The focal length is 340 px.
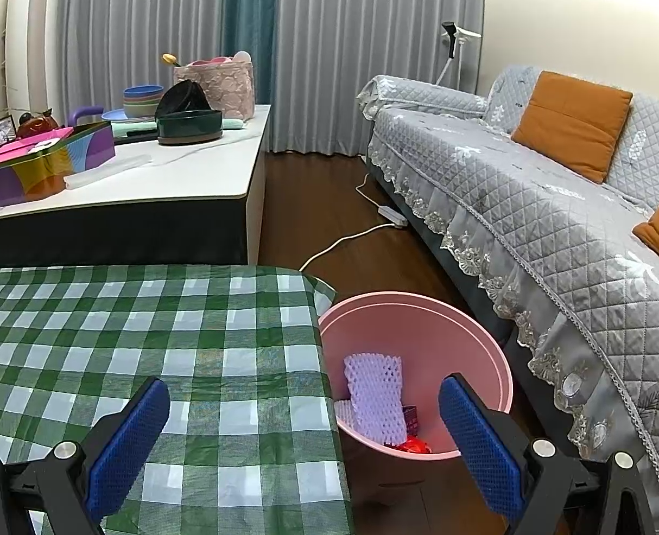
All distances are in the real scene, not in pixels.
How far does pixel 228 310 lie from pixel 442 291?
0.766 metres

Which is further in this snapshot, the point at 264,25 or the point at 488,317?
the point at 264,25

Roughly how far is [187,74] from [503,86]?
1.617 metres

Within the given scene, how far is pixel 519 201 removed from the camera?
0.604m

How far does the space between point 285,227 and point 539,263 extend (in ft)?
2.947

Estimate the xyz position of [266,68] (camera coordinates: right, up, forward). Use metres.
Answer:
(-0.370, 1.278, 1.825)

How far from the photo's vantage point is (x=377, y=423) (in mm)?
430

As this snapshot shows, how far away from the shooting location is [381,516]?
42.2 centimetres

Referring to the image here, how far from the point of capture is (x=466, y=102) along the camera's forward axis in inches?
62.73

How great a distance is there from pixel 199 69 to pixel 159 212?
622 millimetres

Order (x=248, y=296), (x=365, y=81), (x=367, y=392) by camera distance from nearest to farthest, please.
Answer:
(x=248, y=296) → (x=367, y=392) → (x=365, y=81)

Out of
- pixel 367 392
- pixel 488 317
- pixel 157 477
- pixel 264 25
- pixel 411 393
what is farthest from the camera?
pixel 264 25

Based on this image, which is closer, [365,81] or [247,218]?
[247,218]

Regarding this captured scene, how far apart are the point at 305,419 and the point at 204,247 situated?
0.251 m

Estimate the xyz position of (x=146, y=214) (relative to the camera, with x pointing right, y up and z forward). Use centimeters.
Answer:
(-21.9, 6.8, 35.7)

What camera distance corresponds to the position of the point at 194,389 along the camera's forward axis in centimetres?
25.7

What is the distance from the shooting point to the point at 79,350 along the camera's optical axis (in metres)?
0.265

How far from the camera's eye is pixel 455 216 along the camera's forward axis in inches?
33.26

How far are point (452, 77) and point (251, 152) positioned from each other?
77.57 inches

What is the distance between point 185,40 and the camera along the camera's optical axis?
1610 millimetres

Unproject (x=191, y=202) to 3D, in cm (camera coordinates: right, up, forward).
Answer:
(-15.9, 7.8, 36.1)

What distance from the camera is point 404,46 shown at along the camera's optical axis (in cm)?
185.1

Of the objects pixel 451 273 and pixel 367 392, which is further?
pixel 451 273
